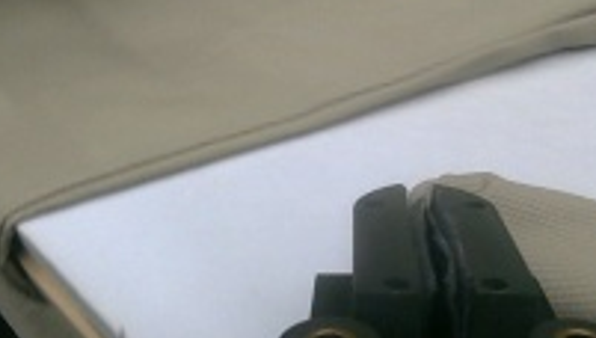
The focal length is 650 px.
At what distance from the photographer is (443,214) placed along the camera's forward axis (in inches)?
3.88

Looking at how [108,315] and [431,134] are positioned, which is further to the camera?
[431,134]

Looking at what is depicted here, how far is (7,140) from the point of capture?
19.5cm

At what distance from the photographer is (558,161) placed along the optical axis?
0.18m

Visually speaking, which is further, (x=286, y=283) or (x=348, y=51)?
(x=348, y=51)

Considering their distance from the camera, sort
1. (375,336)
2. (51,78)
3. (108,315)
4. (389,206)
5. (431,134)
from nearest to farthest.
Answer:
(375,336)
(389,206)
(108,315)
(431,134)
(51,78)

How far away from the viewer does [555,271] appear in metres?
0.12

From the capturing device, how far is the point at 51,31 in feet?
0.76

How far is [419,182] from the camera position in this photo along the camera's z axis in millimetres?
174

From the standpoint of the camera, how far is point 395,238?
9.0 cm

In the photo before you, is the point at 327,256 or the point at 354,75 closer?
the point at 327,256

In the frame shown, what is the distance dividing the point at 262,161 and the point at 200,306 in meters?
0.05

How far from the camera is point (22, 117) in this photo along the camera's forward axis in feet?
0.66

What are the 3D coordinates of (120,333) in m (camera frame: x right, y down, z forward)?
(-0.040, 0.037, 0.148)

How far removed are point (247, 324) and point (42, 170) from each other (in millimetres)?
78

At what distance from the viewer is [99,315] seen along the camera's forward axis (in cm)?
15.2

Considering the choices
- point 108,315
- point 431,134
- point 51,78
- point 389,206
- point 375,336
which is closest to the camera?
point 375,336

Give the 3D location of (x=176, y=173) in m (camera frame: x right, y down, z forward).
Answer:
(-0.033, 0.002, 0.182)

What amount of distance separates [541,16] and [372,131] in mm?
87

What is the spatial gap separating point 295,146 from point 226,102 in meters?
0.03

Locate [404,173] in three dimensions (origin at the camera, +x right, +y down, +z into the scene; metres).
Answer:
(0.030, 0.001, 0.177)

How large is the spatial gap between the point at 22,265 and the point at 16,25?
0.10 m
